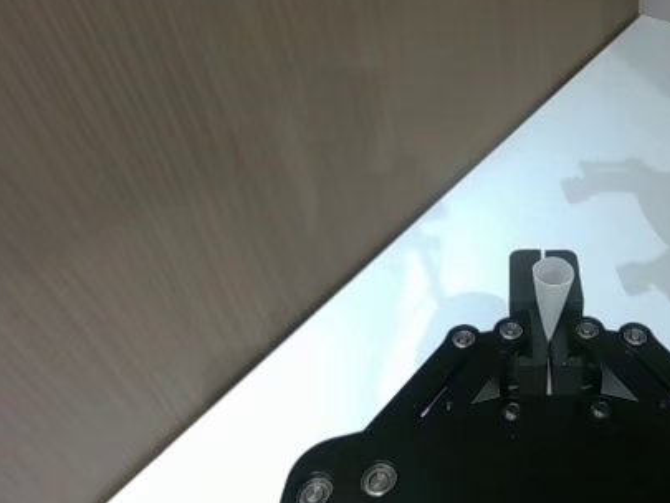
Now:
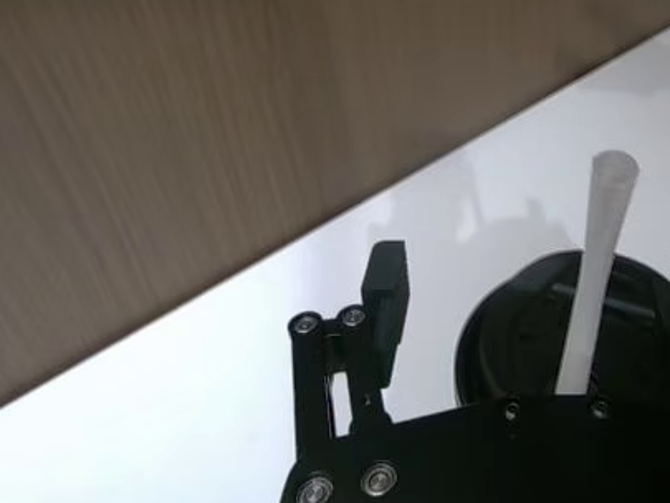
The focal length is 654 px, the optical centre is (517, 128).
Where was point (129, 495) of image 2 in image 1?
out of view
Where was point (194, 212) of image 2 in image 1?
[201, 345]
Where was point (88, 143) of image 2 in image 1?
[118, 323]
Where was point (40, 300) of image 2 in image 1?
[92, 447]
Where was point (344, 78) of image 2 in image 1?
[308, 208]
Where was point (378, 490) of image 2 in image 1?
on the gripper
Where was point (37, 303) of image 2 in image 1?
[90, 451]
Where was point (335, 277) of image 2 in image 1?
[326, 379]
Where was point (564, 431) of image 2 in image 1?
on the gripper
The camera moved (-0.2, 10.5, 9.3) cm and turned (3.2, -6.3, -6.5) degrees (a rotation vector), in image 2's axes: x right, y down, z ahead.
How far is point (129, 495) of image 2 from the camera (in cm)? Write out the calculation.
Same point in image 1: out of view, so can't triangulate
Depth ≈ 27.4 cm
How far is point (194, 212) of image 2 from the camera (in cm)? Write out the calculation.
Same point in image 1: (201, 345)
Lens distortion: small
With the camera's turn undone = (201, 345) rotated by (-3.2, 6.3, 6.5) degrees = (257, 342)
Parallax in y = 342 - 212 = 130 px
Pixels from centre = 342 - 128 = 214 px
Depth = (focal length · move down - pixels from centre · move ahead) / parallax = (654 · 10.5 - 214 · 9.3) / 130 = (6867 - 1990.2) / 130 = 4876.8 / 130 = 37.5 cm
